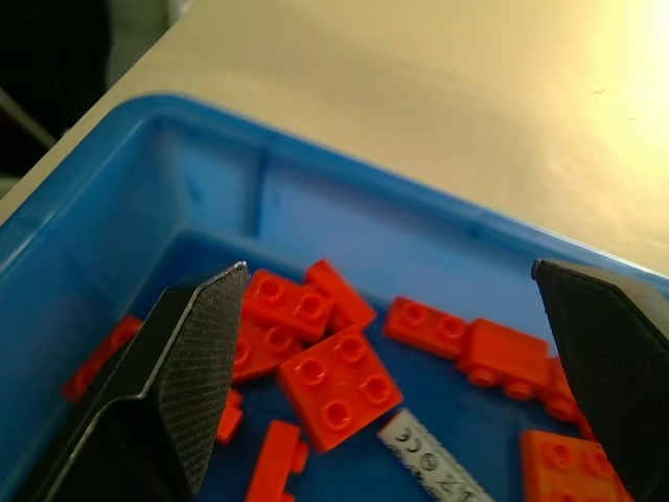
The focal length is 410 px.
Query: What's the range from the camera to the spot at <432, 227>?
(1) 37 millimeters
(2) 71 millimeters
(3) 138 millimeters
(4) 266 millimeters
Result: (3)
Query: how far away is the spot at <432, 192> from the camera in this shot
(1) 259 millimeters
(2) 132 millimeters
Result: (2)
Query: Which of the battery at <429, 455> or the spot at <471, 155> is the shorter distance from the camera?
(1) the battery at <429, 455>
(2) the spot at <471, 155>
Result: (1)
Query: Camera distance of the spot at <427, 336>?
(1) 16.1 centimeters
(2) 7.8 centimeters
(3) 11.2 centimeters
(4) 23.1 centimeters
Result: (1)
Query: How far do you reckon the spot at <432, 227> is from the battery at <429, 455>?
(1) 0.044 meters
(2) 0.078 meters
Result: (2)
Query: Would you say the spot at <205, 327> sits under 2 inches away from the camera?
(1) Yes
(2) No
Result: (2)
